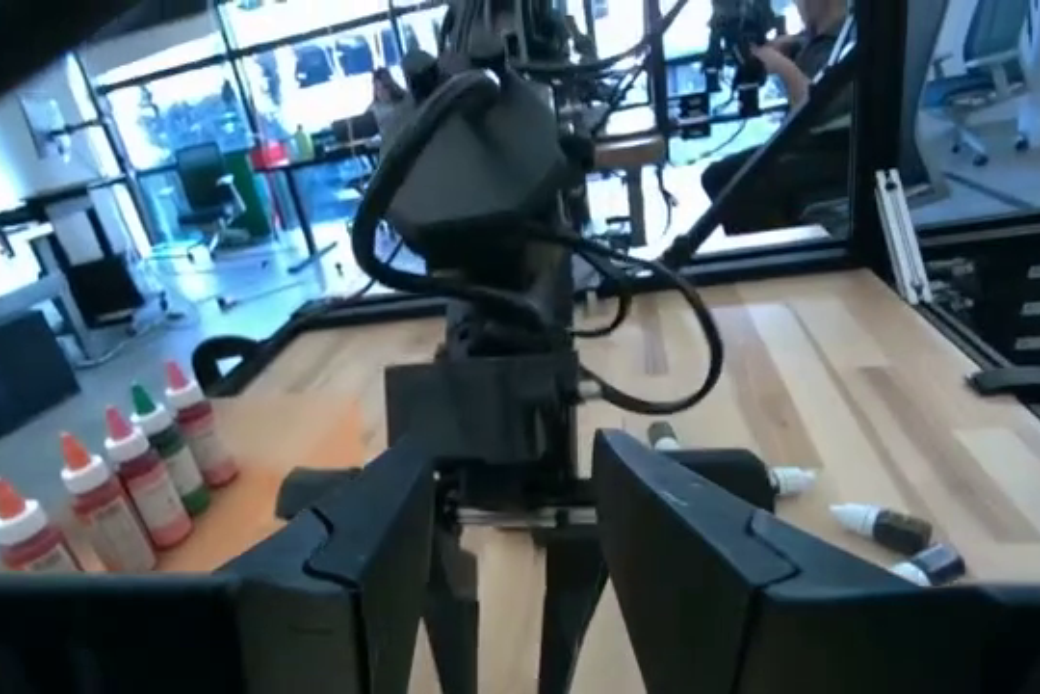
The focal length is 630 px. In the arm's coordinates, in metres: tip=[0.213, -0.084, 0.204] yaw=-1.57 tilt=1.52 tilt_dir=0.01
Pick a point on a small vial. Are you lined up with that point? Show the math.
Small vial: at (900, 531)
Spot straight below the gripper: below the image
Gap right in the image ≈ 0.202 m
Gap up in the image ≈ 0.183 m
Image right, in the arm's axes = (cos(yaw), sin(yaw)) = (cos(-1.57), sin(-1.57)) = (0.001, -1.000)
Image up, in the arm's axes = (-sin(yaw), cos(yaw)) = (1.000, 0.001)
Move = gap right × image right + gap up × image up = 0.202 × (0.001, -1.000) + 0.183 × (1.000, 0.001) = (0.183, -0.202) m
New position = tip + move = (0.213, -0.084) + (0.183, -0.202) = (0.396, -0.286) m
Distance to move = √(0.183² + (-0.202)²) = 0.273 m
Lined up (within 0.02 m)? 0.273 ≥ 0.02, so no
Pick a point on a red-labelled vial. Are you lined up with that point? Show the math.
Red-labelled vial: at (35, 550)
Spot straight below the gripper: below the image
Gap right in the image ≈ -0.306 m
Gap up in the image ≈ 0.214 m
Image right, in the arm's axes = (cos(yaw), sin(yaw)) = (cos(-1.57), sin(-1.57)) = (0.001, -1.000)
Image up, in the arm's axes = (-sin(yaw), cos(yaw)) = (1.000, 0.001)
Move = gap right × image right + gap up × image up = -0.306 × (0.001, -1.000) + 0.214 × (1.000, 0.001) = (0.214, 0.306) m
New position = tip + move = (0.213, -0.084) + (0.214, 0.306) = (0.427, 0.222) m
Distance to move = √(0.214² + 0.306²) = 0.373 m
Lined up (within 0.02 m)? 0.373 ≥ 0.02, so no
